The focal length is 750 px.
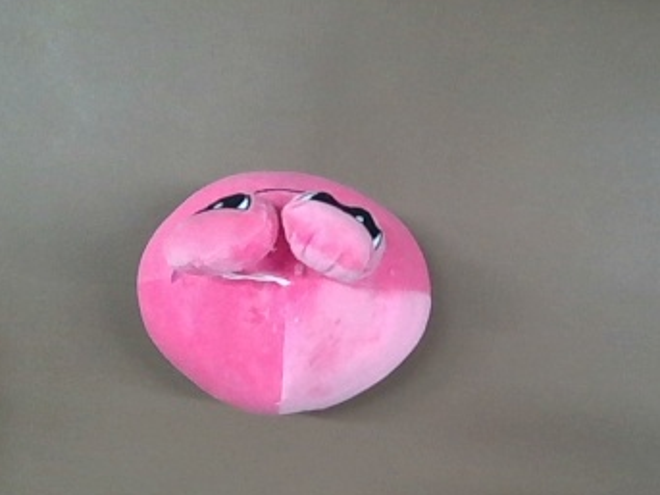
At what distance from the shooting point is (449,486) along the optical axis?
557mm

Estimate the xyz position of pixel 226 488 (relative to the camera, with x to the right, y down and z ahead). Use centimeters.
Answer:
(-8.0, 18.6, 56.2)

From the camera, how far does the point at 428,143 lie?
55.0 centimetres

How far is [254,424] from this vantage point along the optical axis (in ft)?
1.837

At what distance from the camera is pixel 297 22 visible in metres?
0.550

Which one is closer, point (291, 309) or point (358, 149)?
point (291, 309)

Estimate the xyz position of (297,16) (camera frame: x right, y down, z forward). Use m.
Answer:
(-0.023, -0.163, 0.550)

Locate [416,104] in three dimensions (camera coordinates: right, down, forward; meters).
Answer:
(0.063, -0.102, 0.549)

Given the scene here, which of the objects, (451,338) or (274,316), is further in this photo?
(451,338)

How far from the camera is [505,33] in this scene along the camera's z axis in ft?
1.793

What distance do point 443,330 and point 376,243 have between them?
186 millimetres

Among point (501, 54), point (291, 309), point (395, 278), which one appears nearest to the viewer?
point (291, 309)

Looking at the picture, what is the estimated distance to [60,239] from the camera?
22.02 inches

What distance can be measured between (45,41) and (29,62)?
0.74 inches

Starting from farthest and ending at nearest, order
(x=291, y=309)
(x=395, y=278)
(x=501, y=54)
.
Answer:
1. (x=501, y=54)
2. (x=395, y=278)
3. (x=291, y=309)

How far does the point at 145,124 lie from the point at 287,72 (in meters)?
0.109

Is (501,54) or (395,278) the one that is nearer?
(395,278)

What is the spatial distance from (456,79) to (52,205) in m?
0.308

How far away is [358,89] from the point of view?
21.66 inches

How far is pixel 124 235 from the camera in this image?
558 millimetres

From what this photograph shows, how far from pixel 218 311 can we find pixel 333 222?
0.316 ft

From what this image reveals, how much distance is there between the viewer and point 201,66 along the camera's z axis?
0.553 metres

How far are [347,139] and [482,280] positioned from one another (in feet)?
0.469
